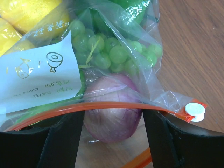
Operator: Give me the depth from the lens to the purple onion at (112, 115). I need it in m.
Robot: 0.117
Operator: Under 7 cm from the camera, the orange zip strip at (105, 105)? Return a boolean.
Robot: false
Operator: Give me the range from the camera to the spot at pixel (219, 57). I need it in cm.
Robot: 21.4
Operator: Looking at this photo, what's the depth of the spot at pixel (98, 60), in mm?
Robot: 147
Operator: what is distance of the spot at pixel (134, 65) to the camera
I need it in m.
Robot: 0.156
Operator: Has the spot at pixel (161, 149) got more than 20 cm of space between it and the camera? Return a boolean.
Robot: false
